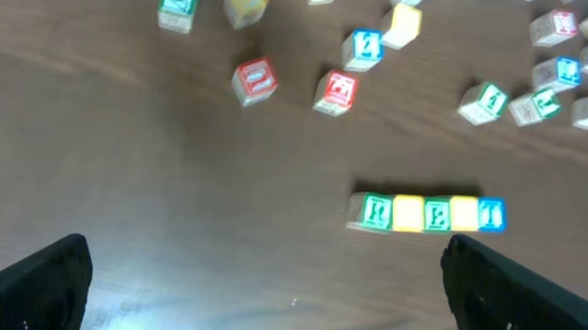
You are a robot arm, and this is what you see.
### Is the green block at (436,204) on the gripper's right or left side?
Right!

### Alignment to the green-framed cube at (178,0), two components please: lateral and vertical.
0.078 meters left and 0.027 meters up in the gripper's own frame.

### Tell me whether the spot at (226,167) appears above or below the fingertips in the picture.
In the picture, the spot at (226,167) is above the fingertips.

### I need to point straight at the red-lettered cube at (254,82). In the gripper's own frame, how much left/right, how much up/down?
In gripper coordinates, pointing the fingers straight at the red-lettered cube at (254,82) calls for a shift of 0.008 meters left and 0.040 meters down.

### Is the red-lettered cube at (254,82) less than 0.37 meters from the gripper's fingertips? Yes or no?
yes

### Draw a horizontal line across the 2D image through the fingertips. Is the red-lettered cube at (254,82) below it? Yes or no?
No.

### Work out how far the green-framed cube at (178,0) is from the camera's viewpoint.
I'd say 0.335 meters.

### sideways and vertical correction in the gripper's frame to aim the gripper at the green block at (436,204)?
The alignment correction needed for the green block at (436,204) in the tool frame is 0.164 meters right and 0.149 meters down.

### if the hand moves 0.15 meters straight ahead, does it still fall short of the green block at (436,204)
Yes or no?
yes

